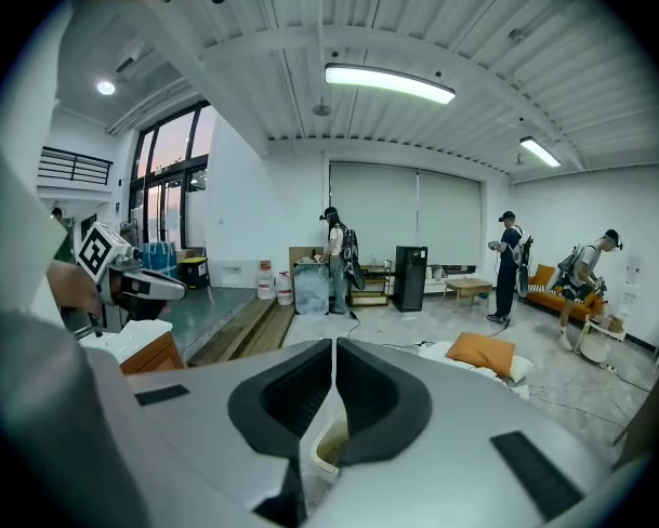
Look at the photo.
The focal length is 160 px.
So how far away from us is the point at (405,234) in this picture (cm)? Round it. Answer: Depth: 291 centimeters.
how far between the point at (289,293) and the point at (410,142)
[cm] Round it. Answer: Close to 336 centimeters.
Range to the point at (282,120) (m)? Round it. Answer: Roughly 1.96 meters.
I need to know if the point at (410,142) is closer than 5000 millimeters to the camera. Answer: Yes
